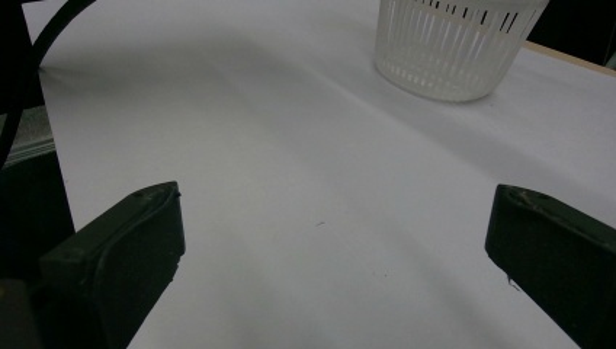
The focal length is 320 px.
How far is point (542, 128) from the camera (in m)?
0.272
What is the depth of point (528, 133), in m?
0.266
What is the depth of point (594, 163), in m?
0.239
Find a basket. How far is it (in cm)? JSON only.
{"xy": [454, 47], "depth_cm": 26.2}
